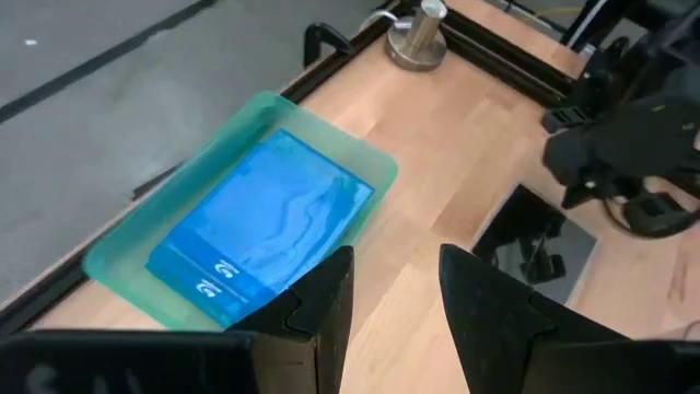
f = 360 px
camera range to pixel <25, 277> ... 111.9cm.
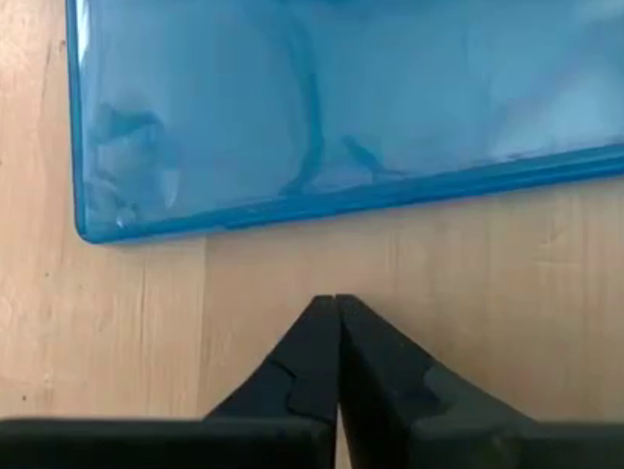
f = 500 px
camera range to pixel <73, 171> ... 12.0cm.
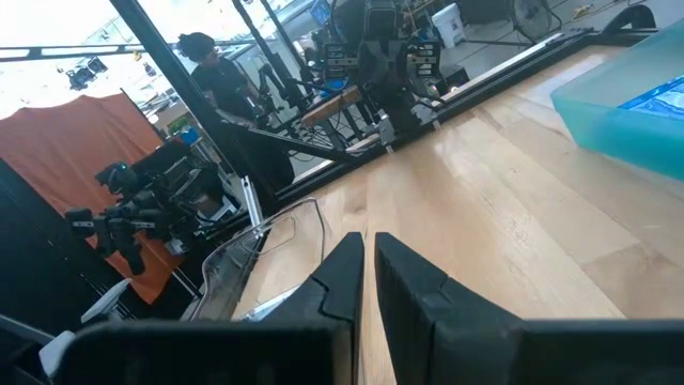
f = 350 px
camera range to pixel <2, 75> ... 272.8cm.
